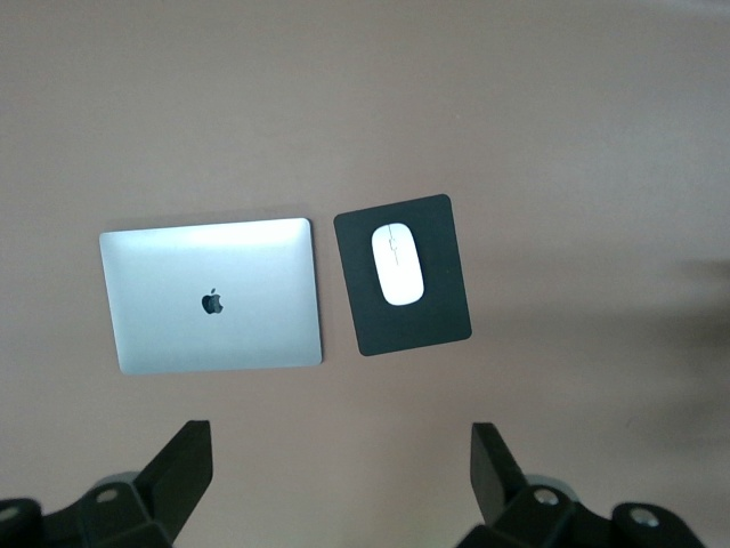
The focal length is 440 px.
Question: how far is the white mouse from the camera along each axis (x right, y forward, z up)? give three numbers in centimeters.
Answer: (3.4, 59.9, 4.4)

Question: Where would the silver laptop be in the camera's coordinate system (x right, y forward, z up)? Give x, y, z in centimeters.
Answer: (-22.8, 63.2, -2.6)

